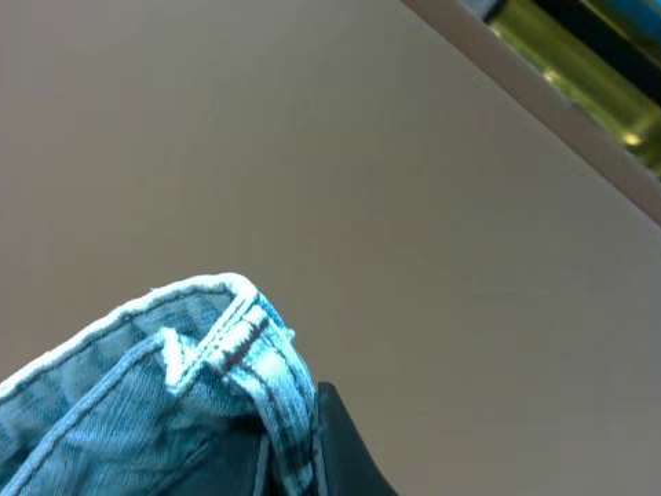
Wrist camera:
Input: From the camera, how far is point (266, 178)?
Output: 52.6 centimeters.
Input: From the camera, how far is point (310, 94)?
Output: 49.9 centimeters.
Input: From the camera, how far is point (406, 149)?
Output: 52.4 centimeters.
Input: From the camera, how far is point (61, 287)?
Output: 56.0 centimeters.
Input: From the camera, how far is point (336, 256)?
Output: 56.0 centimeters.
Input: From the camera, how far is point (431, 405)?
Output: 63.4 centimeters.
